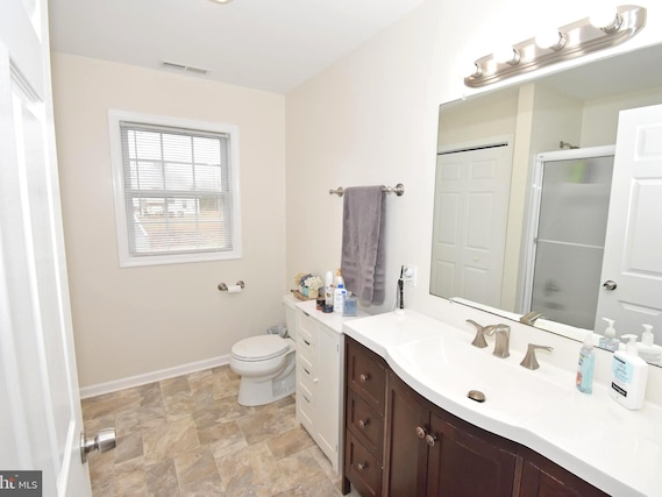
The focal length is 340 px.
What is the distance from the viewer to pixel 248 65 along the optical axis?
252 cm

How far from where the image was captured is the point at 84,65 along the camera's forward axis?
2.39 metres

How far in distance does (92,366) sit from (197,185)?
1641 mm

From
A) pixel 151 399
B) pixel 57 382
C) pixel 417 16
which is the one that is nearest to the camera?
pixel 57 382

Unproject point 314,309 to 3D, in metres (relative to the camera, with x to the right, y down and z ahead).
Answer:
(-0.10, 0.39, 2.19)

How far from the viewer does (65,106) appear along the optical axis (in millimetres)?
2364

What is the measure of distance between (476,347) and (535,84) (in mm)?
1096

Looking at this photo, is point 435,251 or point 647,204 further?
point 435,251

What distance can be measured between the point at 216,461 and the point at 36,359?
6.31 ft

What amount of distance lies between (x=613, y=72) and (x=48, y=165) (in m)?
1.61

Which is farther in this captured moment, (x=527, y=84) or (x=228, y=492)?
(x=228, y=492)

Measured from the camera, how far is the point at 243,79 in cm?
279

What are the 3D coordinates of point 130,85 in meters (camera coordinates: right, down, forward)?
(-1.50, -1.22, 2.55)

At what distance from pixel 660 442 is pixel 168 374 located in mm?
3131

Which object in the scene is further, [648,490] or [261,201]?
[261,201]

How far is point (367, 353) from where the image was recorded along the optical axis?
1.58 metres

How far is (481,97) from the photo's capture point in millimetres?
1511

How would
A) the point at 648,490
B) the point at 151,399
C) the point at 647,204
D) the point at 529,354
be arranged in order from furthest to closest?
the point at 151,399 → the point at 529,354 → the point at 647,204 → the point at 648,490

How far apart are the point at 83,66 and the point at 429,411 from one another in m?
3.03

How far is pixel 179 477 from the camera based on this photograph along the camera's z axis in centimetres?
190

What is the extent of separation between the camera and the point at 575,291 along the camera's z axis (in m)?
1.25

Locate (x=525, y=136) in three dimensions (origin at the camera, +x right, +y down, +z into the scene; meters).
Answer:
(0.81, -0.46, 1.40)

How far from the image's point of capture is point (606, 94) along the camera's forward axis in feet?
3.69
